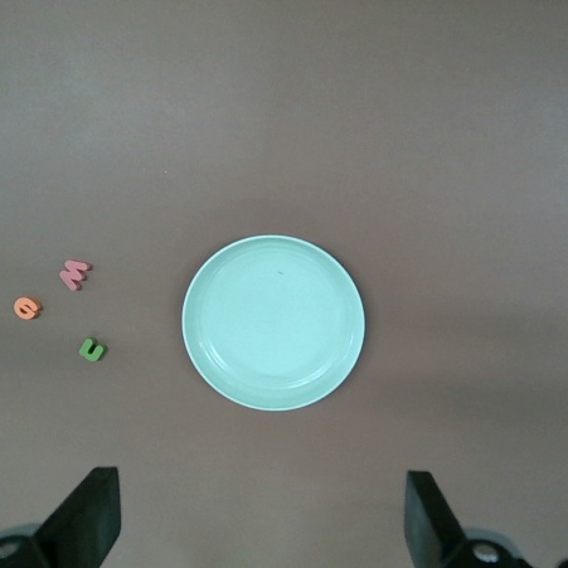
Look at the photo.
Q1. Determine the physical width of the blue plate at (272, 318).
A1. ~19.8 cm.

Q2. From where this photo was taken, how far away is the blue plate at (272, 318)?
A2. ~55.0 cm.

